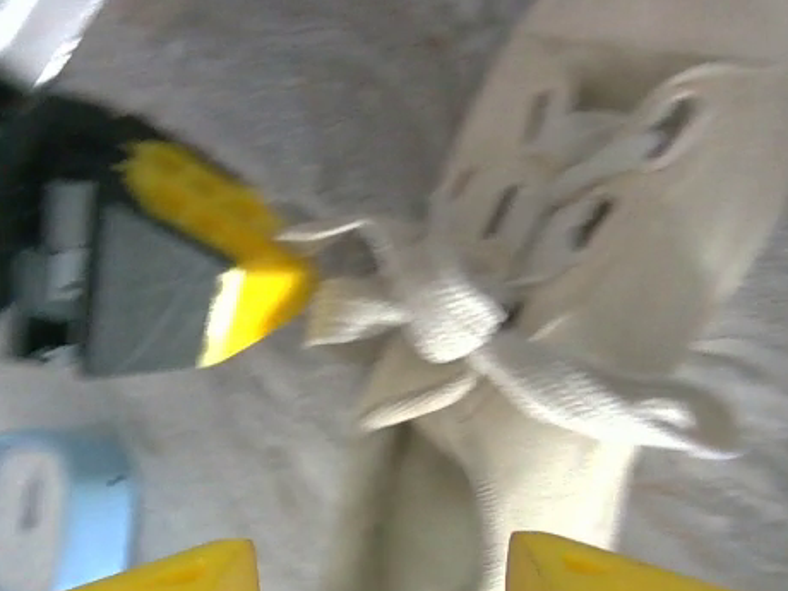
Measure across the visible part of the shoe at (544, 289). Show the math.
True size ≈ 10.9 cm
Endpoints: (439, 186), (715, 457)
Apparent size = √((715 − 439)² + (457 − 186)²) = 387 px
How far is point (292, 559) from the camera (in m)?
0.29
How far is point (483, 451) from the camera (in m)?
0.17
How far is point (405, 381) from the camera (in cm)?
17.3
